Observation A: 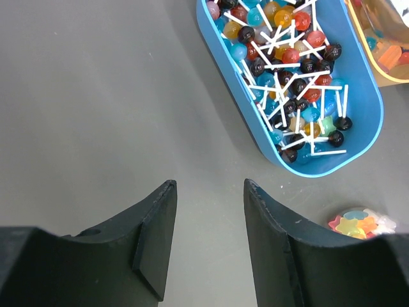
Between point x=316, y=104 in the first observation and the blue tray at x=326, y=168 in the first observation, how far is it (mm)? 60 millimetres
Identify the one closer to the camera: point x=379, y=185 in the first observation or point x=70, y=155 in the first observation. point x=70, y=155 in the first observation
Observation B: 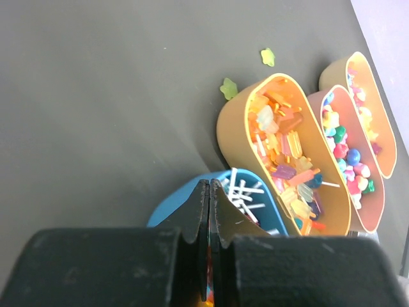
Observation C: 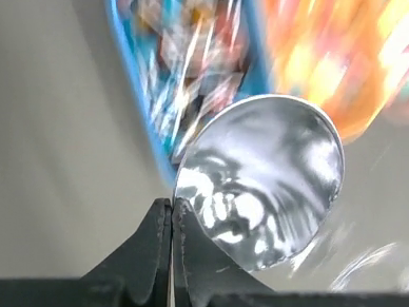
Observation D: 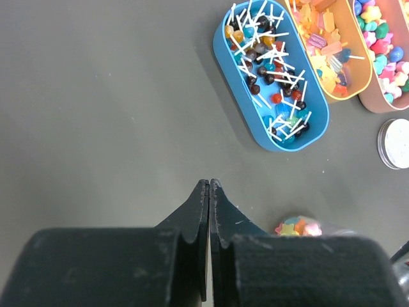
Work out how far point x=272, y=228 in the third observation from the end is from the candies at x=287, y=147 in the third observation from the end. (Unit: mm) 93 millimetres
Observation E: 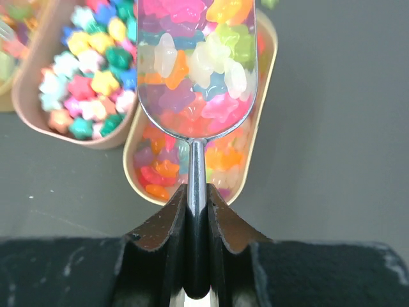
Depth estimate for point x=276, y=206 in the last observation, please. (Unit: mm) 241 millimetres
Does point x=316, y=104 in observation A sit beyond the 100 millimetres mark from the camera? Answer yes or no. yes
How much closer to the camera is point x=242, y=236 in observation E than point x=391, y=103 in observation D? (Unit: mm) 330 millimetres
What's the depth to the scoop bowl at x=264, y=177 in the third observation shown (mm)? 162 millimetres
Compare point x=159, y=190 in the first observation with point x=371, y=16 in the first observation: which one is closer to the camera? point x=159, y=190 in the first observation
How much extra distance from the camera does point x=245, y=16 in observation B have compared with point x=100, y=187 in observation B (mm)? 115 millimetres
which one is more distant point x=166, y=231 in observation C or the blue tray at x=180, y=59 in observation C the blue tray at x=180, y=59 in observation C
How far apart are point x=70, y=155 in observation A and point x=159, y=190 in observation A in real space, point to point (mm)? 128 millimetres
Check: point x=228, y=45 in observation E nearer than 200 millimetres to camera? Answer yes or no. yes
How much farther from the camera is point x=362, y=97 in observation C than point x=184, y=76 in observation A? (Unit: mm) 155 millimetres
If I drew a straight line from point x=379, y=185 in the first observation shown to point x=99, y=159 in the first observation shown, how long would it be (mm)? 281 millimetres
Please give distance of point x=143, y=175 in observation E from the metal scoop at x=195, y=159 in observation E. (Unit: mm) 115 millimetres
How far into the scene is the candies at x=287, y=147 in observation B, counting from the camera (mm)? 261 millimetres
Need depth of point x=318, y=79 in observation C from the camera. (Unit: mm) 364 millimetres
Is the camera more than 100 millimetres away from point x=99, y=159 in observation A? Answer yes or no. yes
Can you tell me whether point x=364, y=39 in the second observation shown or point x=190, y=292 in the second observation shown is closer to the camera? point x=190, y=292 in the second observation shown
